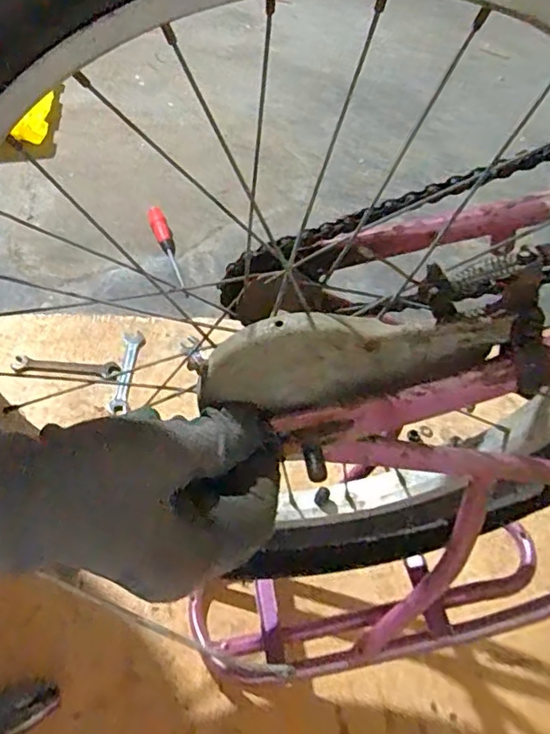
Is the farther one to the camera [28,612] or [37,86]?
[28,612]

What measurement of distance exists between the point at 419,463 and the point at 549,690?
45.1 centimetres

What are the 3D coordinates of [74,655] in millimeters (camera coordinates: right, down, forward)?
(-193, 255, 559)

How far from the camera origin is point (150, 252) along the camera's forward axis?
99.1cm

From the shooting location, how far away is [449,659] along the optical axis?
26.13 inches

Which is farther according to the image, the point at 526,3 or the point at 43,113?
the point at 43,113

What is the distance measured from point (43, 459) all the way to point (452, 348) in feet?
0.66

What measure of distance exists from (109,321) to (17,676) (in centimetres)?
45.5

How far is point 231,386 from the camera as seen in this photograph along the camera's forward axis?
0.966 feet

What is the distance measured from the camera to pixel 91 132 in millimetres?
1232

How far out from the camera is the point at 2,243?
924 millimetres

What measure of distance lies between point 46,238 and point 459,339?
2.824 feet

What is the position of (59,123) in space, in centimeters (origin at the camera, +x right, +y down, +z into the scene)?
(-53.0, -60.6, 121.9)

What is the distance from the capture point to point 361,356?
29.1 cm

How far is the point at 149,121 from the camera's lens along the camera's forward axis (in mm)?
1341

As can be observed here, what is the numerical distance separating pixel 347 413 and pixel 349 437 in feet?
0.06

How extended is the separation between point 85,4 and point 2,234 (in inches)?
34.80

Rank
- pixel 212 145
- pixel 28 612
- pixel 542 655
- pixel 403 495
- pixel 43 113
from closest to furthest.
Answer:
pixel 403 495 → pixel 28 612 → pixel 542 655 → pixel 43 113 → pixel 212 145

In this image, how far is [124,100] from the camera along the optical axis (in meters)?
1.33

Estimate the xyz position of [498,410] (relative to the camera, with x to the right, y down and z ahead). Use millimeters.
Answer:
(150, 20, 449)

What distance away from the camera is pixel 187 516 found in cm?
27.2

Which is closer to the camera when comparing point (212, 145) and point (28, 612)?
point (28, 612)

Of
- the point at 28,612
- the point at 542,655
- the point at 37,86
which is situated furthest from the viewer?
the point at 542,655
